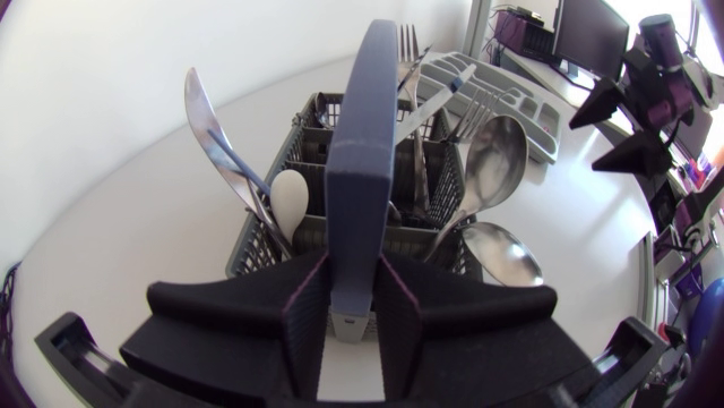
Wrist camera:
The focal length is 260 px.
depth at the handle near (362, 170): 2.5 inches
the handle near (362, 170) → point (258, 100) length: 20.2 inches
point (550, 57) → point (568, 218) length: 48.2 inches
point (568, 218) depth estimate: 11.9 inches
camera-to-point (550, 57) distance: 37.2 inches
